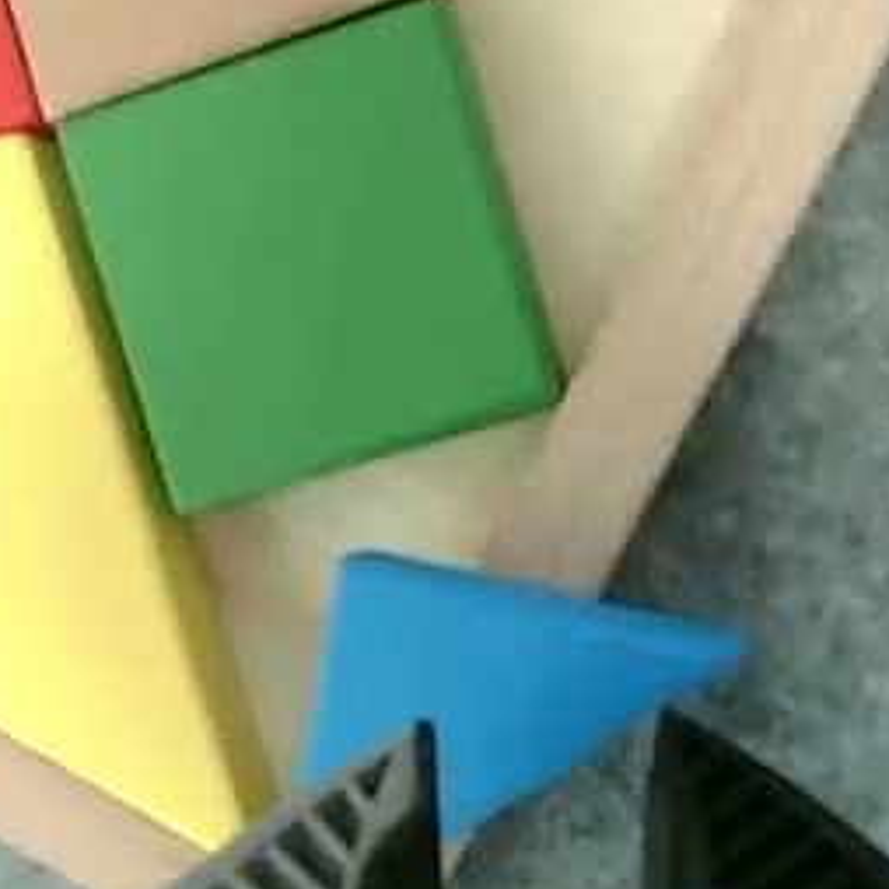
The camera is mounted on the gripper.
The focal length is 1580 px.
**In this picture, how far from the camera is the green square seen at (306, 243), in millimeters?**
133 mm, roughly.

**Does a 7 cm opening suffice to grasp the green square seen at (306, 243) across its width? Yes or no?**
yes

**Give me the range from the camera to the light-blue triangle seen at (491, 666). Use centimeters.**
That's 12.8 cm.

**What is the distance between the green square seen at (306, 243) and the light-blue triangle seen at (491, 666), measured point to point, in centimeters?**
Best guess: 3.9 cm.

